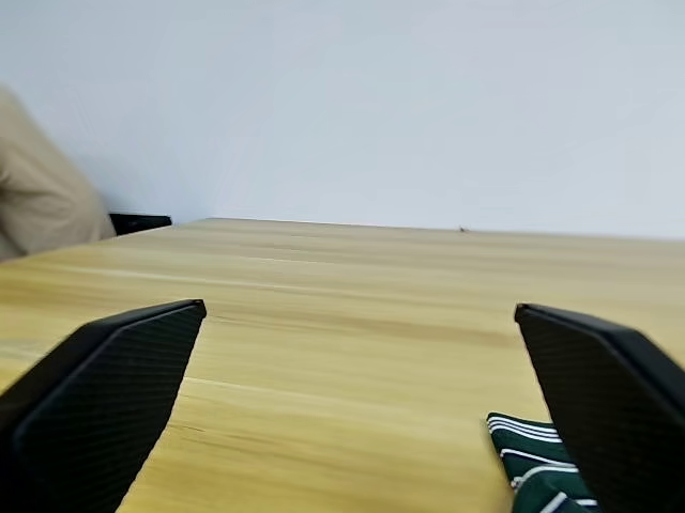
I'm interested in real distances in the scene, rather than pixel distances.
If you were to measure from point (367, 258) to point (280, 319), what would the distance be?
21.8cm

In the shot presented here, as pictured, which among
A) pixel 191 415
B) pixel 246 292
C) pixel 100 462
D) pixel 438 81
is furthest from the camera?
pixel 438 81

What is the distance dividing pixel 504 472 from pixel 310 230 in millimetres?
563

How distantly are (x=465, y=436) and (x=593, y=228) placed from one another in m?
0.570

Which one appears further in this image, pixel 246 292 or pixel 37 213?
pixel 37 213

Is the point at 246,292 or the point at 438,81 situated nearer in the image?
the point at 246,292

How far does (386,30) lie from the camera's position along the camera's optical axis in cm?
54.3

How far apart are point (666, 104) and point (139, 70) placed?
0.957m

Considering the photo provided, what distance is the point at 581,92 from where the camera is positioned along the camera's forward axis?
0.517 m

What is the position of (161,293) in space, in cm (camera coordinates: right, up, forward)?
(-22.4, -1.9, 39.0)

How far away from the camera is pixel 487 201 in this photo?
0.611m

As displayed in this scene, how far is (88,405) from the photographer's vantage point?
0.182ft

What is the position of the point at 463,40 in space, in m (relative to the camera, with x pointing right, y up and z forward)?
(0.187, 0.385, 0.524)

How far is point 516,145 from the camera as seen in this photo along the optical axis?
56.6cm

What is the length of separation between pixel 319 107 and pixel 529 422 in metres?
0.608

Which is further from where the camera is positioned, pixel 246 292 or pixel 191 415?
pixel 246 292

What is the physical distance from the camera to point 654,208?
21.88 inches

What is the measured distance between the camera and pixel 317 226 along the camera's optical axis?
2.299 feet

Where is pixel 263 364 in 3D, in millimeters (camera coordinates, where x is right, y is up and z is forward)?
(-69, -72, 267)

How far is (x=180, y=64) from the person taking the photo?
64.3cm

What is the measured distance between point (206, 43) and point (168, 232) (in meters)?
0.371

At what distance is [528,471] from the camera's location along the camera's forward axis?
0.166 meters

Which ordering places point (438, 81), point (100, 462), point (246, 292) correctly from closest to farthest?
point (100, 462) < point (246, 292) < point (438, 81)
